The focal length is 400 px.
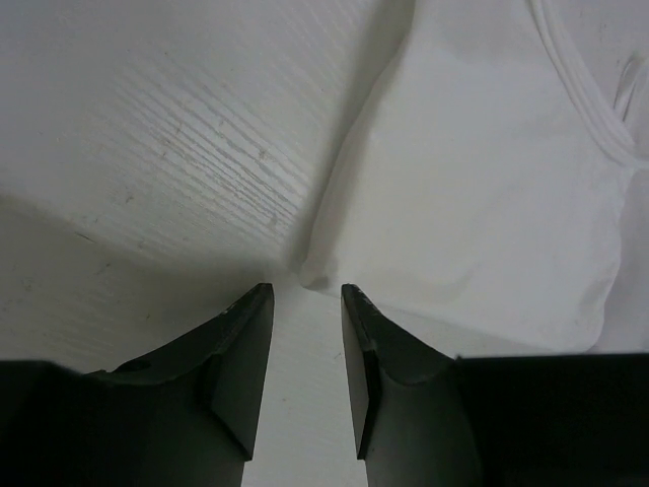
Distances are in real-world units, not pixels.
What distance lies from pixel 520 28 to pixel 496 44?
0.024m

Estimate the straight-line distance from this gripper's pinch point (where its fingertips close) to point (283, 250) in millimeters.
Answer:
19

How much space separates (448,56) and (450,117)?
0.090ft

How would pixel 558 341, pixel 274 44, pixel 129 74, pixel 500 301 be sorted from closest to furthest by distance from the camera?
pixel 129 74 < pixel 274 44 < pixel 500 301 < pixel 558 341

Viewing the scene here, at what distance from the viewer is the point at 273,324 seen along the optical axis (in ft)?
0.523

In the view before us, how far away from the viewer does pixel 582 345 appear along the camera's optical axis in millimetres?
396

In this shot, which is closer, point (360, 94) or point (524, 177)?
point (360, 94)

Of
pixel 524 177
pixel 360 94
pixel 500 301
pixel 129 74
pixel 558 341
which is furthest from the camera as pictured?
pixel 558 341

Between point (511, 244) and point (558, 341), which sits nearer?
point (511, 244)

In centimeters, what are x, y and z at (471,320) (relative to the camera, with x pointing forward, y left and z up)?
(25.1, -9.8, -4.5)

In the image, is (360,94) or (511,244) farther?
(511,244)

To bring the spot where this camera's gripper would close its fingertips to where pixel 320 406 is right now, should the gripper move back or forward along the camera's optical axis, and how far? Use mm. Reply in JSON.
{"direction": "forward", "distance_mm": 39}

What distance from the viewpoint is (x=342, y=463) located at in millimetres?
209

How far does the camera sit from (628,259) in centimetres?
41.6

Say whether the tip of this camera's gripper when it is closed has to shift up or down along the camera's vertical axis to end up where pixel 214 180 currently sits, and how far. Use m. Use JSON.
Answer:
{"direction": "up", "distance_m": 0.040}

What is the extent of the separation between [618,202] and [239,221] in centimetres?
37.5

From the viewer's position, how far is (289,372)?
0.562 ft

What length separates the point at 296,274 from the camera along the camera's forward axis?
0.527 ft

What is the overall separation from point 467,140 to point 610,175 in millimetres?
214

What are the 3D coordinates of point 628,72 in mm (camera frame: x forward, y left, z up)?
(304, -241, 137)

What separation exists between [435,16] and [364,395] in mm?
167

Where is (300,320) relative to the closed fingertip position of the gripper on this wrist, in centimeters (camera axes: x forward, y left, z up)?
(1.8, 0.2, -1.3)

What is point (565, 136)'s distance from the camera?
0.878 feet

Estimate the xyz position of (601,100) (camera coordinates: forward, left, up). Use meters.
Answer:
(0.288, -0.210, 0.109)

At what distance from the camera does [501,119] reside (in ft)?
0.718

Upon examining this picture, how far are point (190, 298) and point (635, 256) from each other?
0.488 metres

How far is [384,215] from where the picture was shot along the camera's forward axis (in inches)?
7.17
